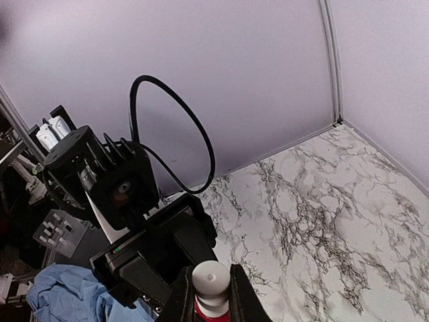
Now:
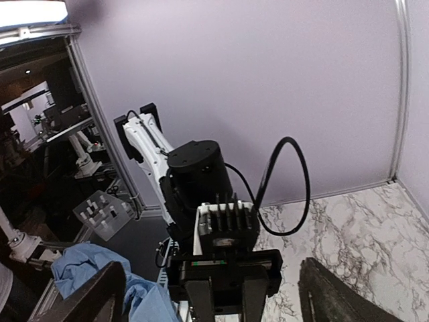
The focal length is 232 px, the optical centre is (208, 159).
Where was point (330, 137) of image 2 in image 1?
[260, 94]
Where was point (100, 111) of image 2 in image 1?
[27, 129]
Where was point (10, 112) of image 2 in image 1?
out of view
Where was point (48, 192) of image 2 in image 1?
[14, 226]
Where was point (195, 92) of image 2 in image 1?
[110, 84]
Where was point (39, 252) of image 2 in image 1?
[15, 289]
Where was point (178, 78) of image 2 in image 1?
[90, 74]
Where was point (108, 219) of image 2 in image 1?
[65, 234]
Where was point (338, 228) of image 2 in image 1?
[291, 183]
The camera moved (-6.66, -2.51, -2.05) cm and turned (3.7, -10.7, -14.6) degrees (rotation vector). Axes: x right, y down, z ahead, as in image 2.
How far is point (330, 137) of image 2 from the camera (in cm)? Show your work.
Same point in image 1: (260, 94)
Lens distortion: too large to triangulate
Depth ≈ 68.0 cm
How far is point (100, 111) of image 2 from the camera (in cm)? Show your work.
Same point in image 1: (27, 129)
Lens distortion: too large to triangulate
Depth ≈ 72.1 cm
